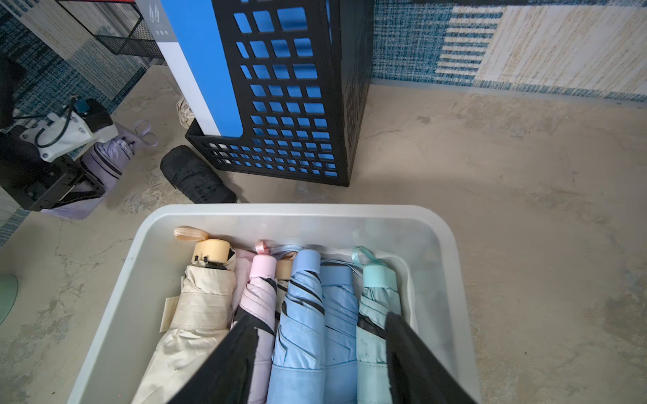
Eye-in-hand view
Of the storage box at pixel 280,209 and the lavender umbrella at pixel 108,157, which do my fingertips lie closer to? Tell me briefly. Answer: The storage box sits closer.
